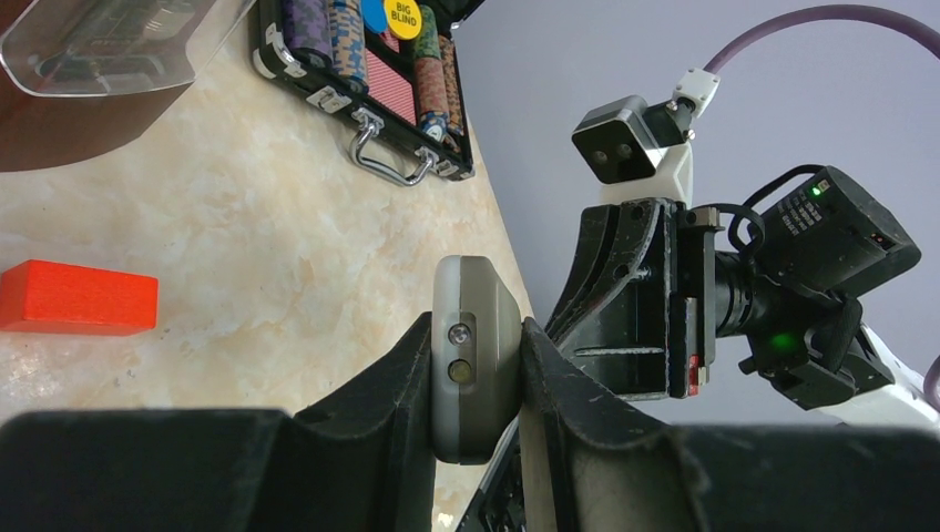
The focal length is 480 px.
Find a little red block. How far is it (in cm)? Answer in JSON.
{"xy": [60, 298], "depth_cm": 19.6}
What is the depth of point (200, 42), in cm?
20.3
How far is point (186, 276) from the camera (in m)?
0.273
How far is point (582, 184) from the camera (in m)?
0.742
